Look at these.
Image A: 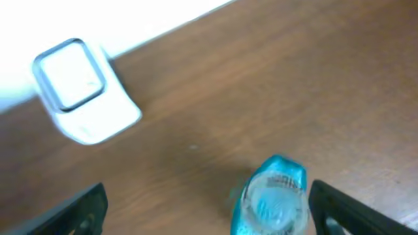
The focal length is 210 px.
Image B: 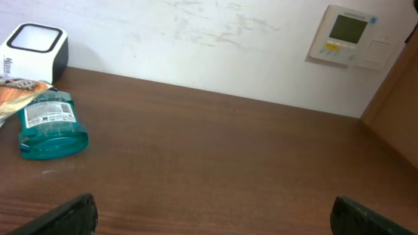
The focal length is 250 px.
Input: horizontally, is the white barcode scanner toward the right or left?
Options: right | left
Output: left
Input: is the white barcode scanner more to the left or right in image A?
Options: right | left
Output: left
